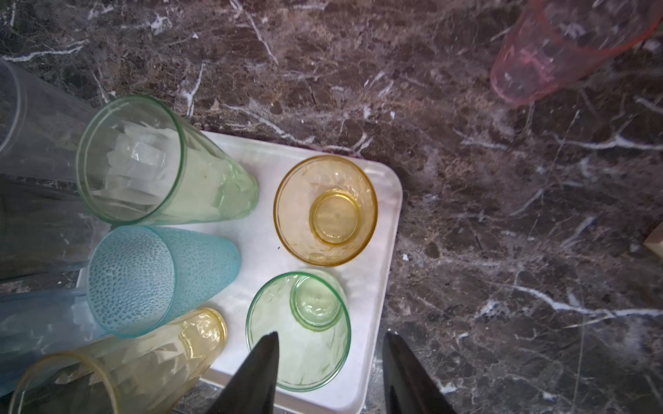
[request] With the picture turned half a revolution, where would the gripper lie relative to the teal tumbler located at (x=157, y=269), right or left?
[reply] left
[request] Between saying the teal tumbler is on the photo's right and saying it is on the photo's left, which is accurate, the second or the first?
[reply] the second
